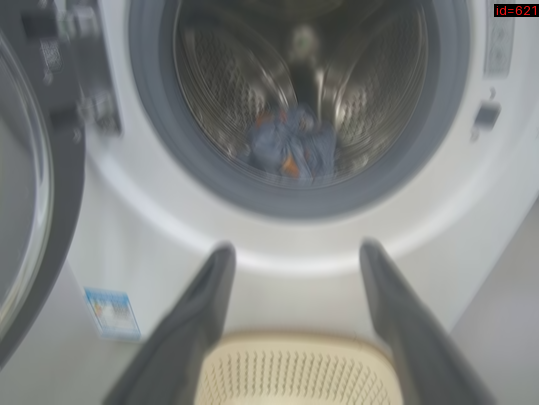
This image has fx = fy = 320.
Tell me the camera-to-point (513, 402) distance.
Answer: 19.0 inches
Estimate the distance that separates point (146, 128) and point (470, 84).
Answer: 13.1 inches
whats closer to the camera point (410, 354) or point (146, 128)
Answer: point (410, 354)
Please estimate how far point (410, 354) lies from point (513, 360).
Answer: 28.3 inches
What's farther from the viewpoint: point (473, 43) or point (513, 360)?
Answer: point (513, 360)
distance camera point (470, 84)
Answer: 10.9 inches
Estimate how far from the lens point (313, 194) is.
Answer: 15.3 inches
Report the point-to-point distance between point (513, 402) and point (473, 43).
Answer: 23.3 inches
